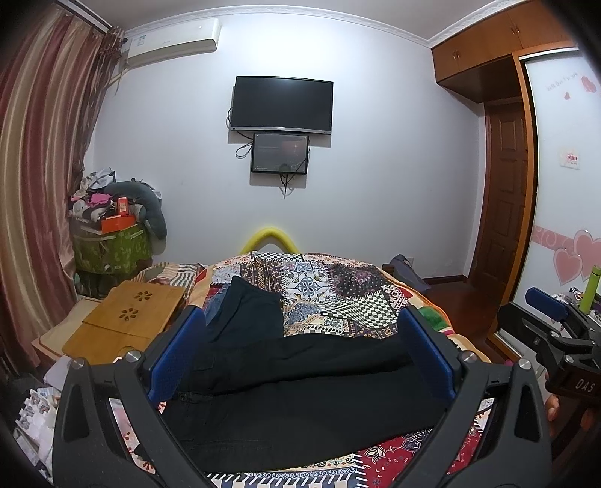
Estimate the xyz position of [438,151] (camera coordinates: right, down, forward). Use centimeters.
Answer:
(127.8, -84.3, 174.6)

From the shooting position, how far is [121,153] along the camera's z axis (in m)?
1.381

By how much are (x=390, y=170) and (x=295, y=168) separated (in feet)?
2.634

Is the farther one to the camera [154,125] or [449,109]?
[449,109]

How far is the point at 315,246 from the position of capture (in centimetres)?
184.6

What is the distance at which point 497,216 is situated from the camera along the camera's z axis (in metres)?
1.652

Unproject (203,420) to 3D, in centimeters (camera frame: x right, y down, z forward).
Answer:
(-15.9, 29.4, 26.9)

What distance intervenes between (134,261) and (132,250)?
7.6 cm

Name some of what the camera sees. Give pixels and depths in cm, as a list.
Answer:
- heaped green storage box (109, 247): 114.5 cm
- wall-mounted television (282, 105): 144.1 cm
- smaller screen (280, 152): 153.7 cm
- slotted wooden lap tray (127, 319): 59.0 cm

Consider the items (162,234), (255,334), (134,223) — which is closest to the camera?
(255,334)

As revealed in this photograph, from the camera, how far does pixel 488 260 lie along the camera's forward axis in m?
1.800

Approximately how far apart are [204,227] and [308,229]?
81.2cm

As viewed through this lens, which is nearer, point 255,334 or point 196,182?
point 255,334

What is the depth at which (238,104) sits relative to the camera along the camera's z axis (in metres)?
1.398

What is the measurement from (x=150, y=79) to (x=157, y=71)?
0.090 metres

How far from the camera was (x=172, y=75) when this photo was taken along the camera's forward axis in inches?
50.49

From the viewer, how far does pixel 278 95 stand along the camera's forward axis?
4.645 feet

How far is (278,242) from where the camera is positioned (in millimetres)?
1771
